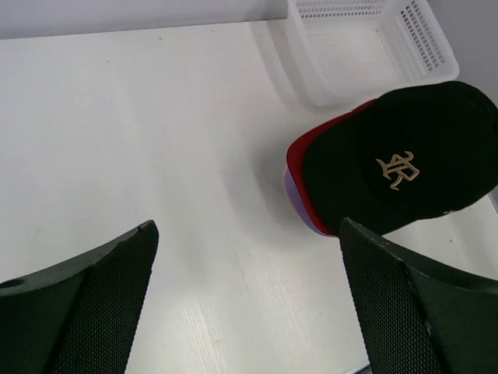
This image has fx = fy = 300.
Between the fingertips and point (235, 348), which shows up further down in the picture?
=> point (235, 348)
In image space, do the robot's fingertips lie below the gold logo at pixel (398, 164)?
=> yes
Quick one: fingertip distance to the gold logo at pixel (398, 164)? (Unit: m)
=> roughly 0.295 meters
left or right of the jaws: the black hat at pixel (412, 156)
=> right
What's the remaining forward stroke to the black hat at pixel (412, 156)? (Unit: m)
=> roughly 0.182 meters
